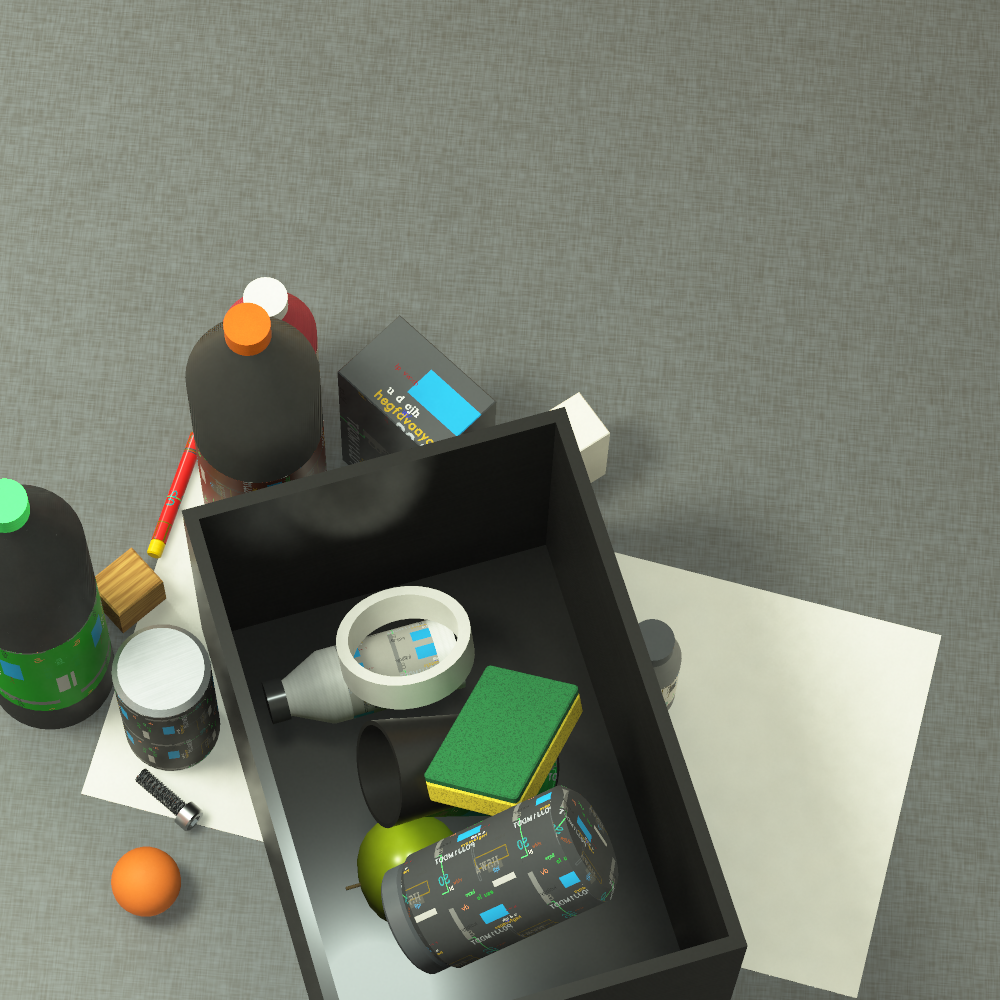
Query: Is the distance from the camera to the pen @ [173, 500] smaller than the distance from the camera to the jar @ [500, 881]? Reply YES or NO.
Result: NO
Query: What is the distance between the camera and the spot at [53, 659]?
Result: 7.7 ft
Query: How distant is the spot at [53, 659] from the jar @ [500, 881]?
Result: 1.2 ft
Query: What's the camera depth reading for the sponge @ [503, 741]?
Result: 7.4 ft
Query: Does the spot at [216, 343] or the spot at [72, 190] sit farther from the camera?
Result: the spot at [72, 190]
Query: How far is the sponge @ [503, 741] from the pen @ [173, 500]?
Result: 1.3 ft
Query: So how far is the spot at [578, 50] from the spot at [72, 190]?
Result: 1.3 ft
